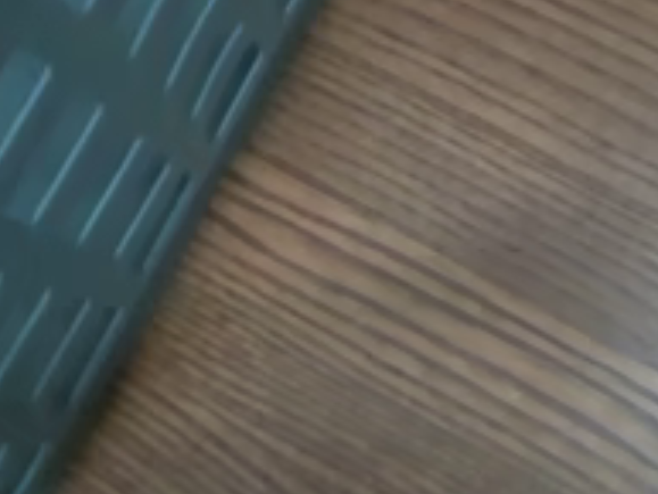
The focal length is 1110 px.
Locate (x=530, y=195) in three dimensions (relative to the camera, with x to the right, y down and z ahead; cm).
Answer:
(5.7, -1.4, 30.6)

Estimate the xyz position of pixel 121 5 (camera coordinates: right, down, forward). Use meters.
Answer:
(-0.036, -0.043, 0.202)

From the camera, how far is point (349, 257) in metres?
0.315

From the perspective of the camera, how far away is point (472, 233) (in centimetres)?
30.8

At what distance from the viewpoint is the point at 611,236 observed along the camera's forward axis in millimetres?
298

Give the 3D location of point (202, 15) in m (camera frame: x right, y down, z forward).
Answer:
(-0.025, -0.048, 0.235)

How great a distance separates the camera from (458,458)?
29.7 cm

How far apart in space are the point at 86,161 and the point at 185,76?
3.3 centimetres

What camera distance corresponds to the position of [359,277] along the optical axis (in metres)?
0.313

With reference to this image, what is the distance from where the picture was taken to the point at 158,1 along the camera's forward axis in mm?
214

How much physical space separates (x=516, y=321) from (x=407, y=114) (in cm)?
6.8

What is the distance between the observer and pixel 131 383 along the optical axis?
1.063 ft

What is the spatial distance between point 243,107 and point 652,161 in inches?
4.42

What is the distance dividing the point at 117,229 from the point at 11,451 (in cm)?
5.5

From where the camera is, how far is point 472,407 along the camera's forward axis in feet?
0.980

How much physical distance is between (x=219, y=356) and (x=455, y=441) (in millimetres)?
71

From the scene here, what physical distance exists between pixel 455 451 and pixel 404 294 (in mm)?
45

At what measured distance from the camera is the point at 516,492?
0.292 metres
